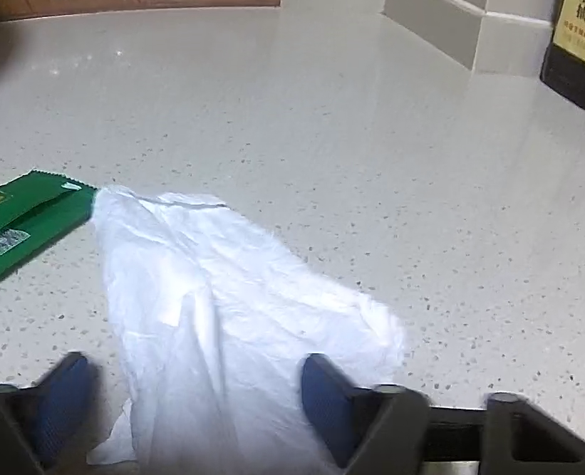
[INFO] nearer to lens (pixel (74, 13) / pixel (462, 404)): pixel (462, 404)
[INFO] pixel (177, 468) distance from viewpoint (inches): 4.9
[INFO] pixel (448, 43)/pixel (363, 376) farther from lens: pixel (448, 43)
